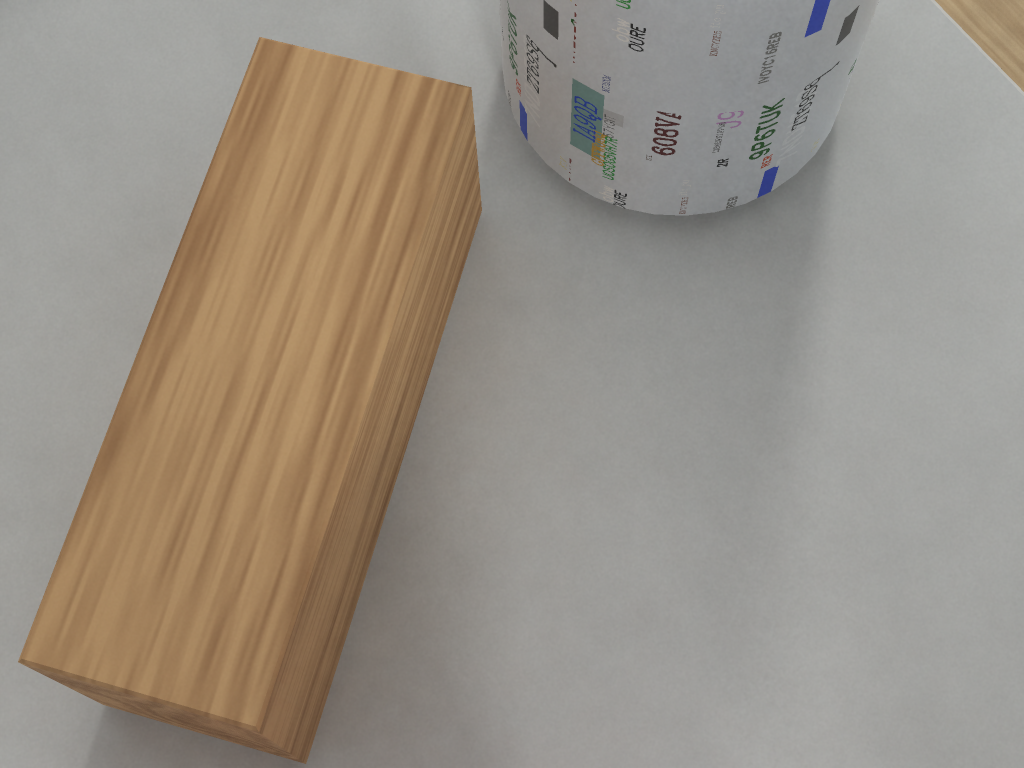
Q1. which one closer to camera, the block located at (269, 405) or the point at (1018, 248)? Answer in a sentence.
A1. That would be the block located at (269, 405).

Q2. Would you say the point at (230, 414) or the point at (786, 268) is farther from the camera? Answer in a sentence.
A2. The point at (786, 268) sits farther back.

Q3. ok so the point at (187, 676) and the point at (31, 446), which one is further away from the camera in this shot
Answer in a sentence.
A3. It's the point at (31, 446).

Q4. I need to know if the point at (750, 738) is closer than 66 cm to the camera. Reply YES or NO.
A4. YES

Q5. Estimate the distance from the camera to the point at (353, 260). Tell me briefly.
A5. Somewhere near 27.3 cm.

